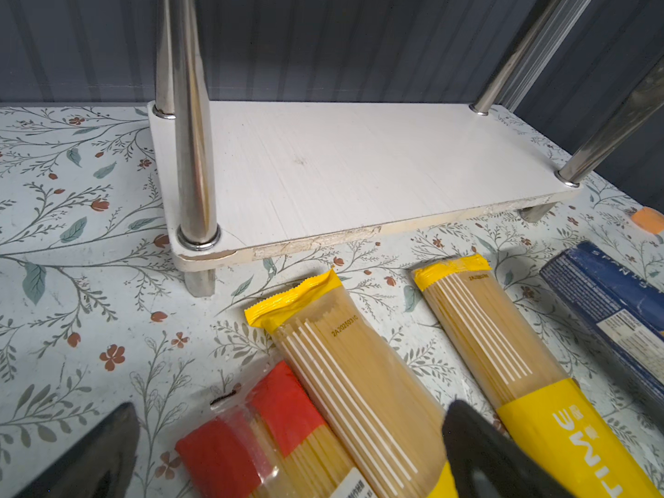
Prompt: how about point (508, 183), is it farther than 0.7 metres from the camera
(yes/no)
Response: no

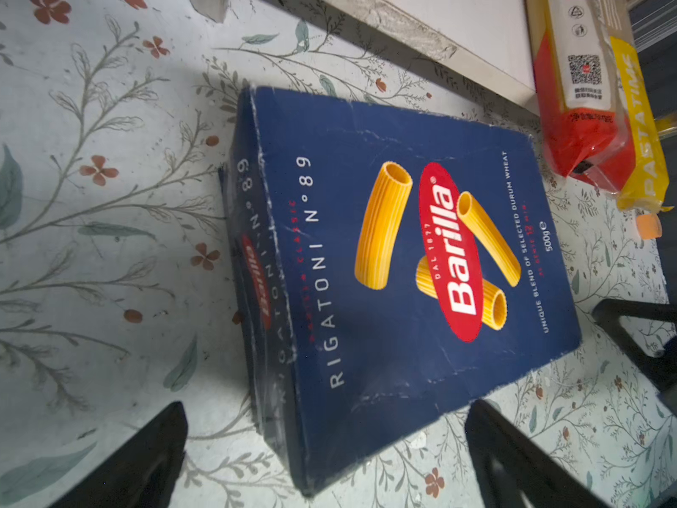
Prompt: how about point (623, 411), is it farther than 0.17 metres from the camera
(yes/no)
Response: yes

